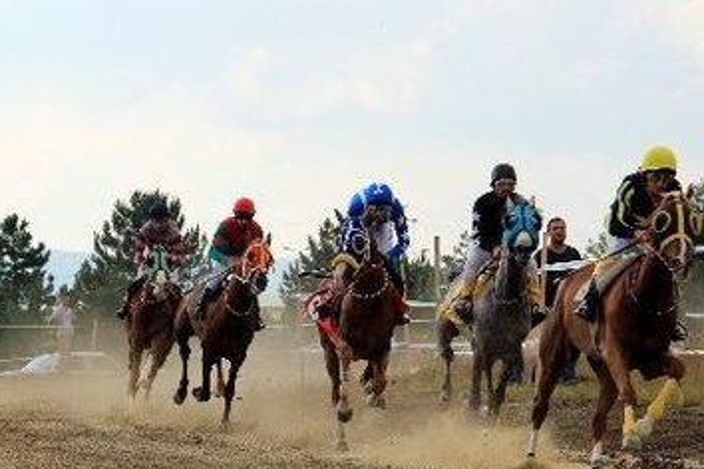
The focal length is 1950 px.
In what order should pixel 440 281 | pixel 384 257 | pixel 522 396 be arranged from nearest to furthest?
pixel 384 257 → pixel 522 396 → pixel 440 281

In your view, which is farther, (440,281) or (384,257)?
(440,281)

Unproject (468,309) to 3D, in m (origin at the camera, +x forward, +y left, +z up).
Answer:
(22.98, -1.36, -0.88)

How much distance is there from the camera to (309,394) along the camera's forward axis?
3306 centimetres

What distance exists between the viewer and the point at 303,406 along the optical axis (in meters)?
29.9

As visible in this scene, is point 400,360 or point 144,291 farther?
point 400,360

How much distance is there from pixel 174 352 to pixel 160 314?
1627 cm

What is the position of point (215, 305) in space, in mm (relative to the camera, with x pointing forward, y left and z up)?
(25724, 1798, -932)

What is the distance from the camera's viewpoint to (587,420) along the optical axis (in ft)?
80.8

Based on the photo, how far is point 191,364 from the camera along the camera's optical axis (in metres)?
43.9

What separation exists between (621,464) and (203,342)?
790 cm

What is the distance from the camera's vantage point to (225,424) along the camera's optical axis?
25214 mm

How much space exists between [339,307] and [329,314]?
0.38m

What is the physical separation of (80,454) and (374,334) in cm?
379

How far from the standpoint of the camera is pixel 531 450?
1863cm

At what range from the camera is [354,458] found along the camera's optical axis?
20.3 m

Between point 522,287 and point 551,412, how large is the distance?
415 cm

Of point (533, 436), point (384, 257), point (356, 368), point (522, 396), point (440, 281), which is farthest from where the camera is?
point (356, 368)

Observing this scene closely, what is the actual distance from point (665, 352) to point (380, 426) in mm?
7007

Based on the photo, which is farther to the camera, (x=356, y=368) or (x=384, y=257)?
(x=356, y=368)

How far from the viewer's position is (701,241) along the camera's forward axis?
73.7m

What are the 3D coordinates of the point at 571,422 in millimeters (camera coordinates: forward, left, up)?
(24708, -2768, -2371)

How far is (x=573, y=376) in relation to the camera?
2801 centimetres
